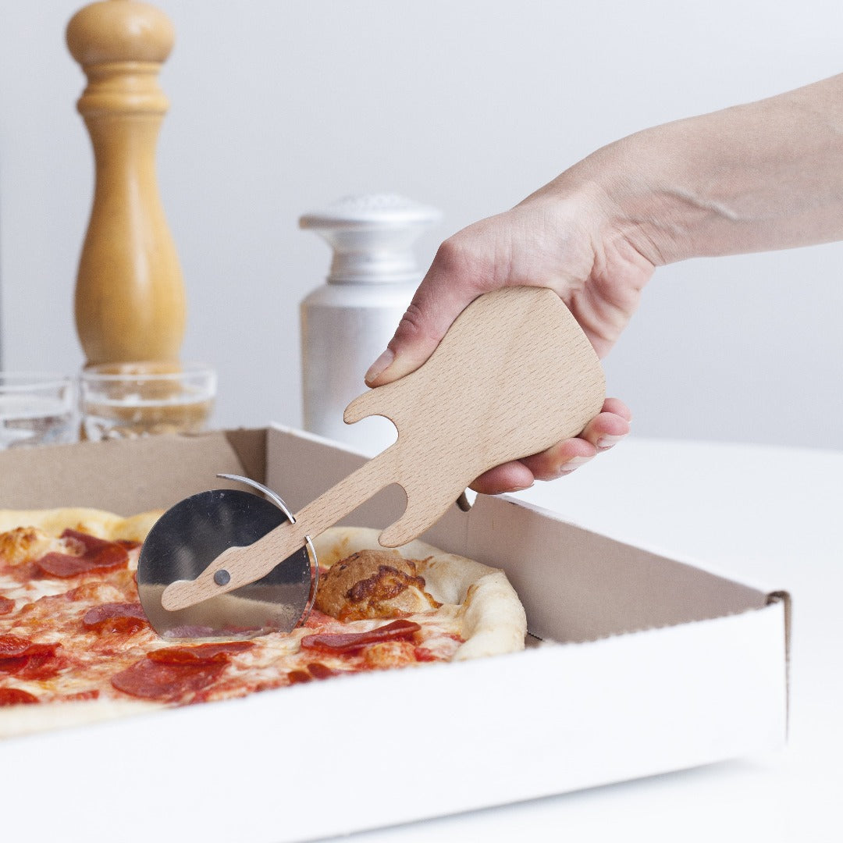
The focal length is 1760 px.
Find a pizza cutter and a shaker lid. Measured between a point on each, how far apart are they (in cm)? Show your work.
Pizza cutter: pixel (432, 459), depth ≈ 68.9 cm
Shaker lid: pixel (372, 237), depth ≈ 95.5 cm
Gap in the image plane ≈ 11.9 cm
Depth gap = 95.5 - 68.9 = 26.6 cm
Distance = √(gap in the image plane² + depth gap²) = √(11.9² + 26.6²) = 29.1 cm
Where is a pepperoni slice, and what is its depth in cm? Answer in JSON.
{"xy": [359, 638], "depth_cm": 66.3}
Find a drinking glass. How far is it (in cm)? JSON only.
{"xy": [145, 399], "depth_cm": 94.7}
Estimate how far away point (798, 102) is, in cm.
73.5
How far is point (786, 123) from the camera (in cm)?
73.6
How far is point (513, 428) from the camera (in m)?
0.694
